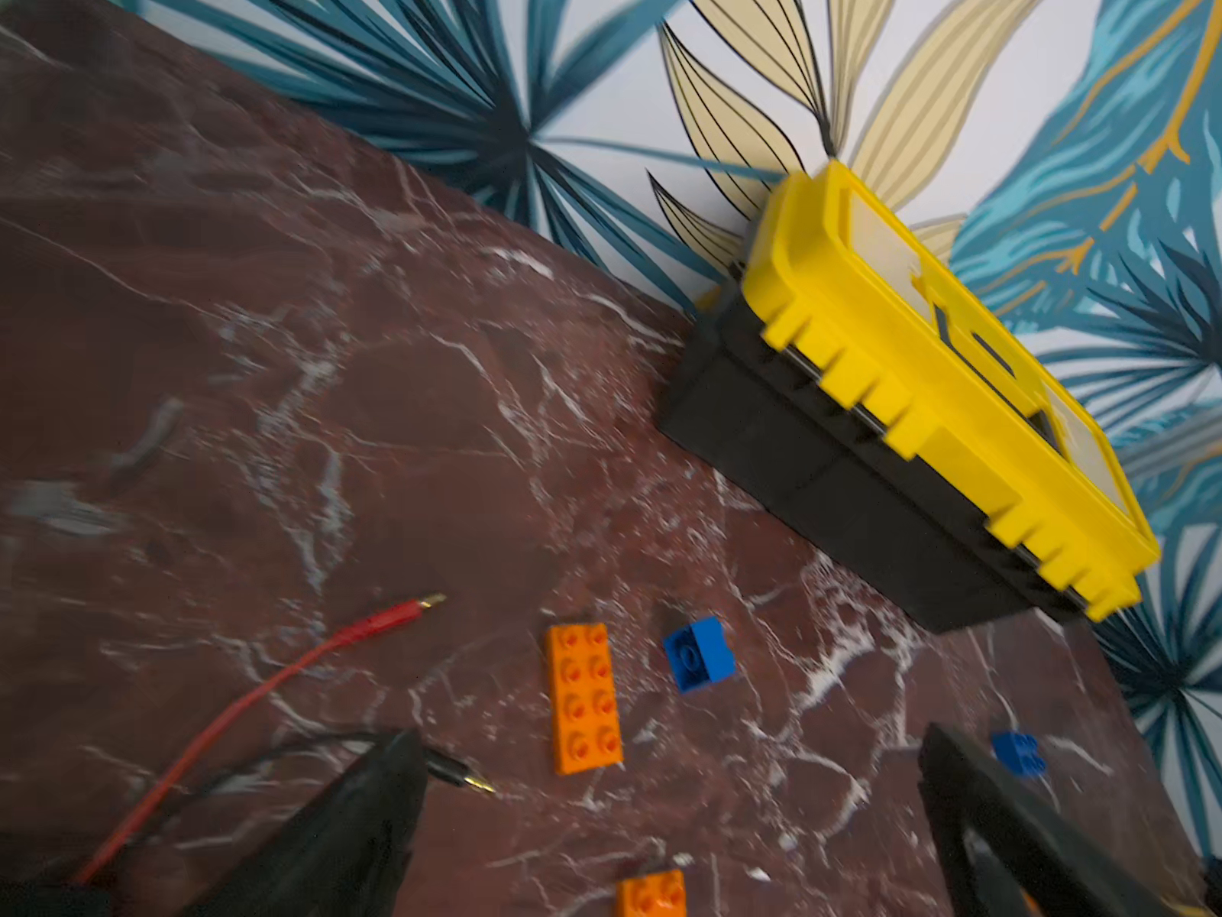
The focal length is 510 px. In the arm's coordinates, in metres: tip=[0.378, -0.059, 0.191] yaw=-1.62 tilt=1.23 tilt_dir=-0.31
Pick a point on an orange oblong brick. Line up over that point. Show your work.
Orange oblong brick: at (577, 647)
Spot straight below the gripper: (419, 828)
Gap right in the picture ≈ 0.055 m
Gap up in the picture ≈ 0.076 m
Picture right, in the arm's axes = (cos(yaw), sin(yaw)) = (cos(-1.62), sin(-1.62)) = (-0.049, -0.999)
Picture up, in the arm's axes = (-sin(yaw), cos(yaw)) = (0.999, -0.049)
Move = gap right · picture right + gap up · picture up = 0.055 · (-0.049, -0.999) + 0.076 · (0.999, -0.049) = (0.073, -0.059) m
Target = tip + move = (0.378, -0.059) + (0.073, -0.059) = (0.451, -0.118) m
Distance to move = √(0.073² + (-0.059)²) = 0.094 m
Lined up before moving (within 0.02 m)? 0.094 ≥ 0.02, so no
